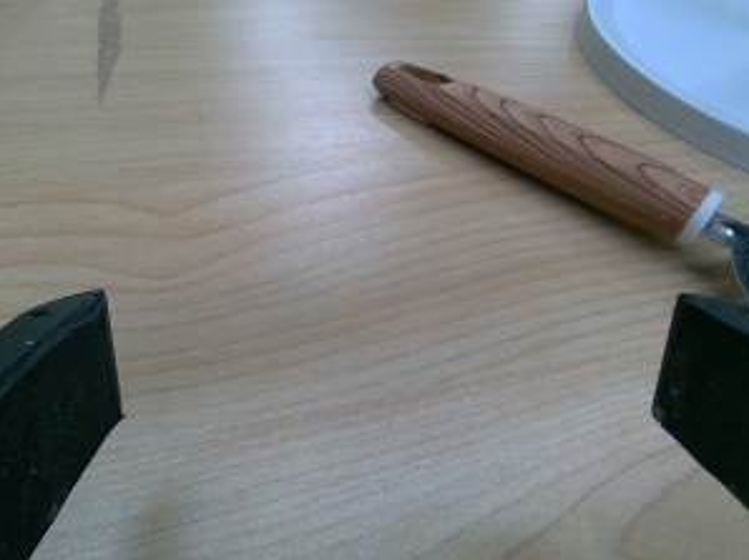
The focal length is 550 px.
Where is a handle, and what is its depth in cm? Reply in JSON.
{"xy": [596, 169], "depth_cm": 16.4}
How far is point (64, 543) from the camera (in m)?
0.104
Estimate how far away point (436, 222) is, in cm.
16.9
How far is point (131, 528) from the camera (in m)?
0.107
